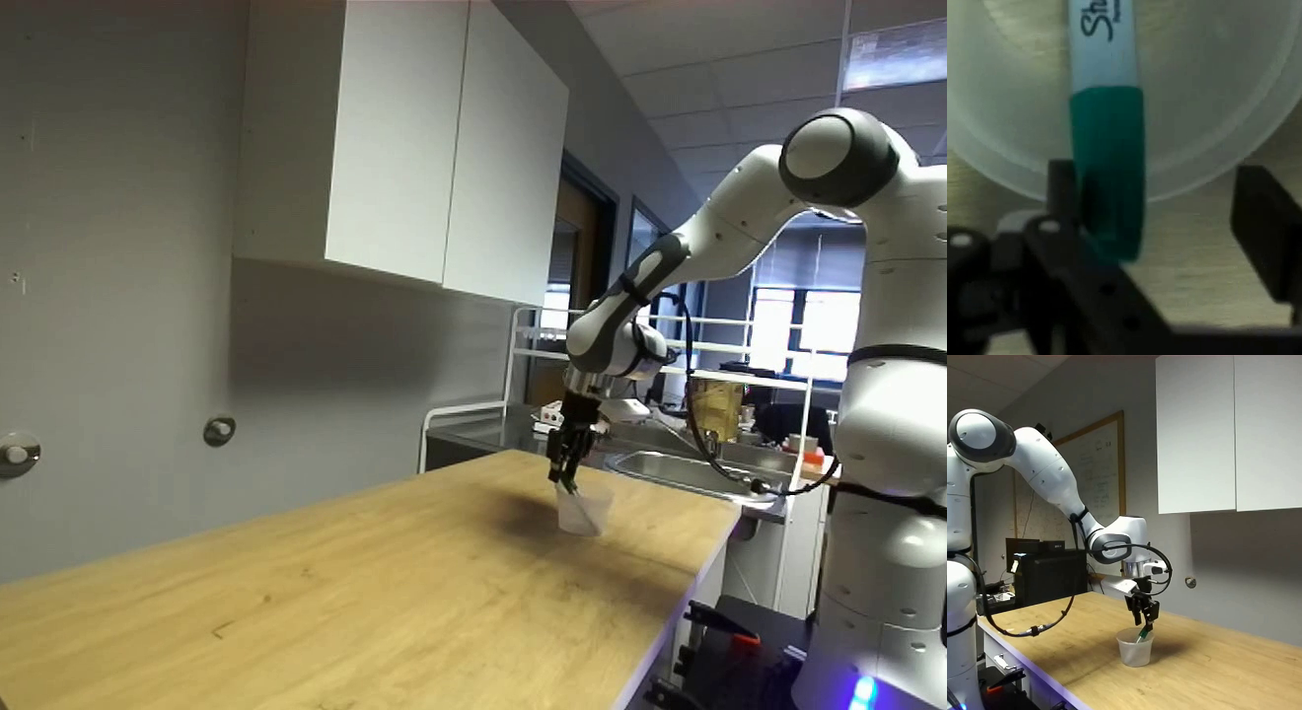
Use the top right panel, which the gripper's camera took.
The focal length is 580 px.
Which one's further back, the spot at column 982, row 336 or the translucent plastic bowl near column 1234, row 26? the translucent plastic bowl near column 1234, row 26
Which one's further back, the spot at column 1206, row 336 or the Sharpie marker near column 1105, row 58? the Sharpie marker near column 1105, row 58
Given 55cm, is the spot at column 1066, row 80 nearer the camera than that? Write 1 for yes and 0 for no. 1
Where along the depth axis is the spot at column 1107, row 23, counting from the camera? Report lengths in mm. 177mm
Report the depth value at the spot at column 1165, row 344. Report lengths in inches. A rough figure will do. 3in
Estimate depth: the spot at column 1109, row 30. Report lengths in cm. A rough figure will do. 18cm
